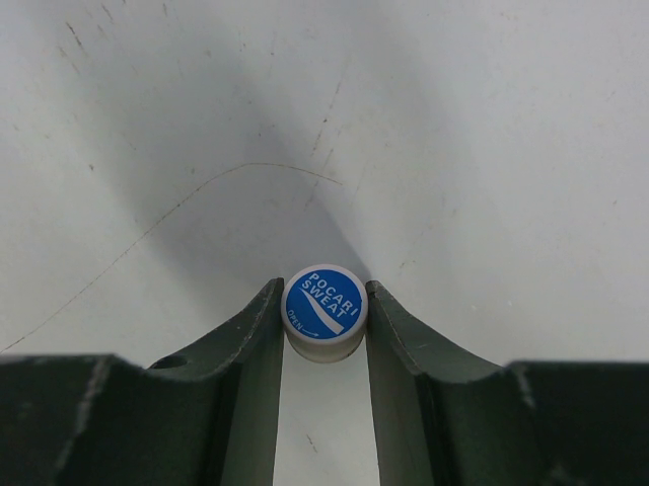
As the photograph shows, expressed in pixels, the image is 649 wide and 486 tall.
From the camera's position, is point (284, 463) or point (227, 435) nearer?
point (227, 435)

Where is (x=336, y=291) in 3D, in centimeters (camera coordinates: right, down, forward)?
(0.2, 1.5, 12.8)

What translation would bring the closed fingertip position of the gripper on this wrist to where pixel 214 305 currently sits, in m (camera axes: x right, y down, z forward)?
(-0.043, 0.006, 0.003)

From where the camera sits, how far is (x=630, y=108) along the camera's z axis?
13.5 centimetres

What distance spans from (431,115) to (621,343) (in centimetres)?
11.4

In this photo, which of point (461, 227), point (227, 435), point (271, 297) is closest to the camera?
point (227, 435)

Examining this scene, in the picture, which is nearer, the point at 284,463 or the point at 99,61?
the point at 99,61

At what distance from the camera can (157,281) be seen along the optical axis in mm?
151

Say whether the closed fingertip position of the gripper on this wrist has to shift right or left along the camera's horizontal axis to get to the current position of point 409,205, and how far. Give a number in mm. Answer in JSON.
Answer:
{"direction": "right", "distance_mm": 30}

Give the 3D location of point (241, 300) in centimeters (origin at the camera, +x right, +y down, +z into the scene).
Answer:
(-3.3, 2.1, 15.2)

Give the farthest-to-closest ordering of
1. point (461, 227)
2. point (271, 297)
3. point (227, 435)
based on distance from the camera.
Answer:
1. point (461, 227)
2. point (271, 297)
3. point (227, 435)

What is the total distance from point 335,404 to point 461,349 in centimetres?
8.8

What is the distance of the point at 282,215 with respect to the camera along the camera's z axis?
14.5 cm

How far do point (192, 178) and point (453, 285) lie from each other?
0.342 ft

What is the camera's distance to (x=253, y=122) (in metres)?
0.14

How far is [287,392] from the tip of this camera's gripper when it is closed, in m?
0.04

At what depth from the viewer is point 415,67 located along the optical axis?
0.14 metres

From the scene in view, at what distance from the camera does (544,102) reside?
136mm

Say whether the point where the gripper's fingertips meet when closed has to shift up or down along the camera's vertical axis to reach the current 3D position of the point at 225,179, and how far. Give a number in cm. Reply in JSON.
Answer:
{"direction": "up", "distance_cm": 4.1}

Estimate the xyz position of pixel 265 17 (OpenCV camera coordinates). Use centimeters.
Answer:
(-2.2, -7.7, 13.3)

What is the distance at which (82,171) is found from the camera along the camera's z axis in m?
0.14

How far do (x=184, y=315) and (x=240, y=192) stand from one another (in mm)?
53

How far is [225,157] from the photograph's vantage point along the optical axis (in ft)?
0.47

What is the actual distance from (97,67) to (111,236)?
6.0 centimetres

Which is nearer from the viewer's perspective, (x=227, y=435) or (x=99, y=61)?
(x=227, y=435)

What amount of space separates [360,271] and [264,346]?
60 mm

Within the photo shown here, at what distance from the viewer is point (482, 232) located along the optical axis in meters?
0.14
